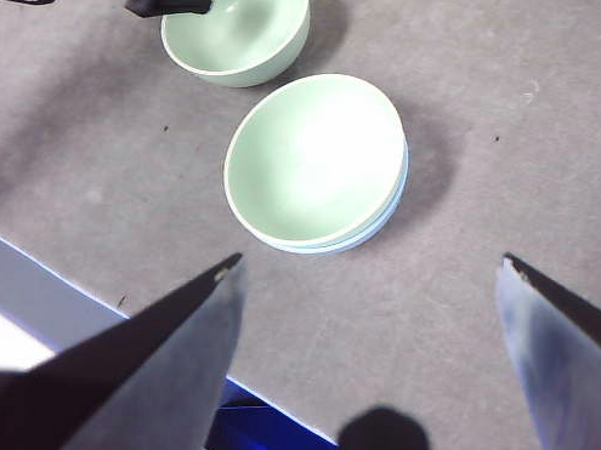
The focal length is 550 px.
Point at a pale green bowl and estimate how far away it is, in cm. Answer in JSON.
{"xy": [313, 160], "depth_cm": 45.5}
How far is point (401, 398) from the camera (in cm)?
37.4
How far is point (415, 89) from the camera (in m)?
0.480
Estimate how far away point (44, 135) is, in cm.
53.0
